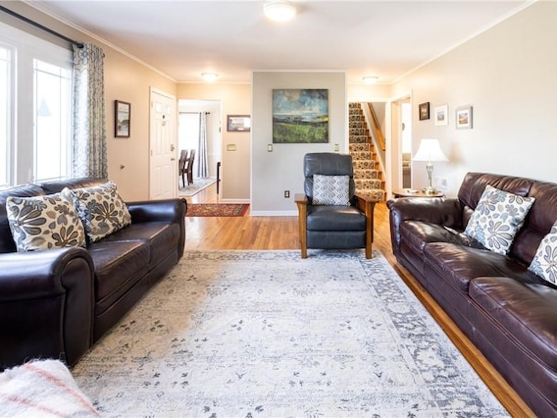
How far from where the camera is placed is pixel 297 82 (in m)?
5.88

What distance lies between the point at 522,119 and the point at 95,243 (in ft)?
12.1

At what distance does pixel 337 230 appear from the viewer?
3.59 metres

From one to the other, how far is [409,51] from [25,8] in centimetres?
424

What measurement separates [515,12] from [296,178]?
145 inches

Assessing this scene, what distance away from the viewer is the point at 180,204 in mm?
3408

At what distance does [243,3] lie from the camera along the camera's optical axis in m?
3.22

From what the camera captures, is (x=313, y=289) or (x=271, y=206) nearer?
(x=313, y=289)

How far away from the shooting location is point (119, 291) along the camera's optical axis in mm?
2195

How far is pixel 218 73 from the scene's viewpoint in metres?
6.11

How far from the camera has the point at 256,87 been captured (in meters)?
5.90

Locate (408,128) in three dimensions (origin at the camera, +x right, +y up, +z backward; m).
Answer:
(3.10, 1.93, -8.35)

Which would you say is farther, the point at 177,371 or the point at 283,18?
the point at 283,18

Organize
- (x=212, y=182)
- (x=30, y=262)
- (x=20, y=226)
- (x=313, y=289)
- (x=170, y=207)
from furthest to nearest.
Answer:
(x=212, y=182) → (x=170, y=207) → (x=313, y=289) → (x=20, y=226) → (x=30, y=262)

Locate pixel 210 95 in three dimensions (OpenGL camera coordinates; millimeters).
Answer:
(-1335, 2225, -6993)

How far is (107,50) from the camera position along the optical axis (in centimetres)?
437

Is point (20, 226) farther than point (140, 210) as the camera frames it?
No

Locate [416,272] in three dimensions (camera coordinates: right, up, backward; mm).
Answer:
(1122, -514, -2853)

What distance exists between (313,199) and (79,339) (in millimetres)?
2895

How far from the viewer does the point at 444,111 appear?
180 inches

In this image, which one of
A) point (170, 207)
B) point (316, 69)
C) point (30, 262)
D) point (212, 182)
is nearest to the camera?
point (30, 262)

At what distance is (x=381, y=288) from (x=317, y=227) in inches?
39.4

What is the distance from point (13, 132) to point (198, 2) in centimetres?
194
